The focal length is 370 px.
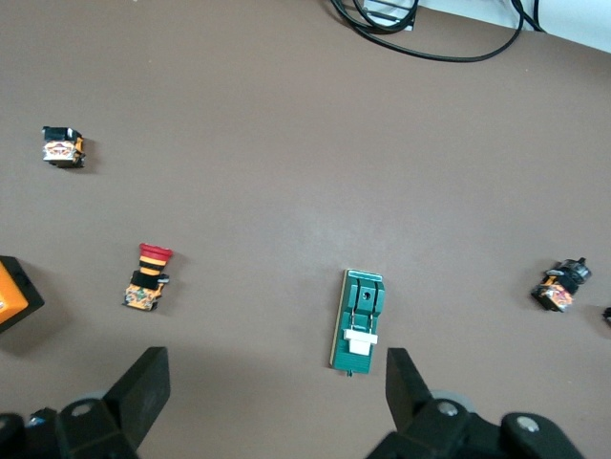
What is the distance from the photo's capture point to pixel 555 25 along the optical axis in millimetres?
548

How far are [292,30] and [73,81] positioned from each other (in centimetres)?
29.9

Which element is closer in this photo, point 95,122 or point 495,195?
point 95,122

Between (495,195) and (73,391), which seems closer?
(73,391)

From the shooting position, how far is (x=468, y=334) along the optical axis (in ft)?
1.551

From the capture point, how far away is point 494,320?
478 mm

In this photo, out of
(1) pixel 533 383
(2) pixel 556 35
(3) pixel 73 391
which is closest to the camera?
(3) pixel 73 391

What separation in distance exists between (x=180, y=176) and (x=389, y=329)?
1.074 ft

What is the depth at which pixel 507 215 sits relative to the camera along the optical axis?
50.0 centimetres

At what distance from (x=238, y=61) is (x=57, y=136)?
9.56 inches

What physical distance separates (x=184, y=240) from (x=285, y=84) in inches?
9.74

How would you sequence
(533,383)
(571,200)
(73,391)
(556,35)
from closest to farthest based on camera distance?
1. (73,391)
2. (533,383)
3. (571,200)
4. (556,35)

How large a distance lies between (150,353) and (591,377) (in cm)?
56.2

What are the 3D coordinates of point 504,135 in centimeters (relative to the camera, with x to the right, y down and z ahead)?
(27.6, -13.8, 51.7)

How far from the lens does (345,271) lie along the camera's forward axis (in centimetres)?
47.0

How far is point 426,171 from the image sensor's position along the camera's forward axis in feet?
1.639

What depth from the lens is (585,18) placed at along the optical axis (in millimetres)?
554

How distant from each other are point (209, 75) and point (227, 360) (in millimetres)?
370

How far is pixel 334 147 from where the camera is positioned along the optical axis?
49.4 cm

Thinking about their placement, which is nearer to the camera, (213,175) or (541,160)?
(213,175)

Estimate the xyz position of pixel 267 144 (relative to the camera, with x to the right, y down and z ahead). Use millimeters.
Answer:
(-53, -117, 487)

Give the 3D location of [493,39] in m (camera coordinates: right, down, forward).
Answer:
(0.269, -0.283, 0.535)

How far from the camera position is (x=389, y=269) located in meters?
0.476
